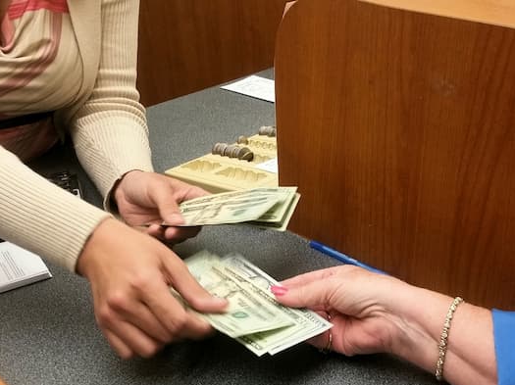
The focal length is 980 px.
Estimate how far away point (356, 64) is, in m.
1.031
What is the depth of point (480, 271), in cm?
101.0
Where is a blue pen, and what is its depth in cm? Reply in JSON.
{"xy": [341, 257], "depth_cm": 114.6}
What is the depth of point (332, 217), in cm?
114.6
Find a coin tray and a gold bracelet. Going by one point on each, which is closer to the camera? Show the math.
Coin tray: pixel (231, 168), depth ≈ 128.5 cm
Gold bracelet: pixel (444, 337), depth ≈ 91.9 cm
Comparison: 91.9 < 128.5
Answer: gold bracelet
